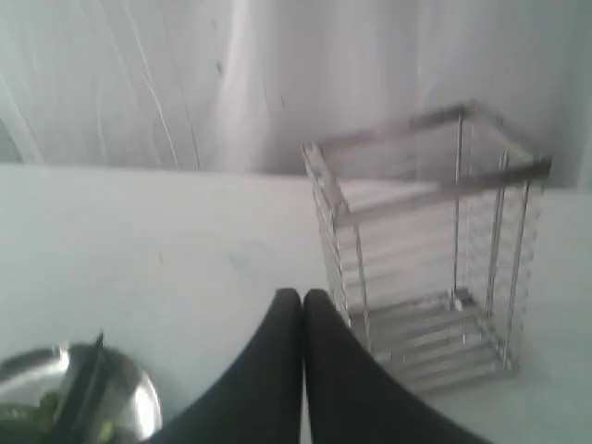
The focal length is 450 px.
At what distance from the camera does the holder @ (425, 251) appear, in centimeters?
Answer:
56.9 cm.
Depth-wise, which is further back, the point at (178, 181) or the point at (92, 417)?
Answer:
The point at (178, 181).
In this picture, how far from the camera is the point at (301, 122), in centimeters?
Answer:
72.8 cm.
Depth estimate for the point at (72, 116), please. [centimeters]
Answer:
86.8 cm.
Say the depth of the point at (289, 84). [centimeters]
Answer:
69.5 cm.
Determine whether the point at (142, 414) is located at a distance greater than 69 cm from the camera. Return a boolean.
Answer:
False
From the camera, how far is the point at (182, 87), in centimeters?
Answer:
75.5 cm.
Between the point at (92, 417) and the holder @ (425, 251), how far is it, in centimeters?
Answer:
40.2 cm.
